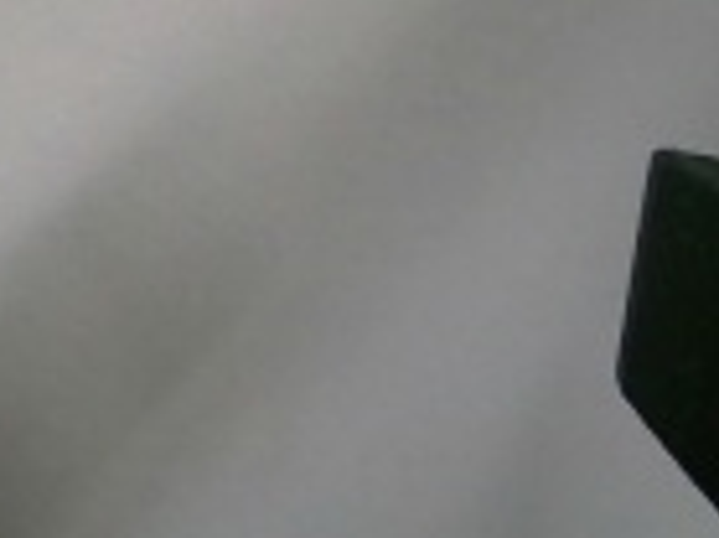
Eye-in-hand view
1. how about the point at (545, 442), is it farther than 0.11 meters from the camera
yes
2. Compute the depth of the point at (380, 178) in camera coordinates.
around 0.186 meters
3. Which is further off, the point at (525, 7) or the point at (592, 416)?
the point at (525, 7)
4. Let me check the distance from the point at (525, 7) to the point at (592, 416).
around 0.079 meters
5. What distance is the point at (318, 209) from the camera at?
around 0.178 meters
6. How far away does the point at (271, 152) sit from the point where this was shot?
around 0.178 meters
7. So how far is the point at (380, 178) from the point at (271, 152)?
around 0.019 meters
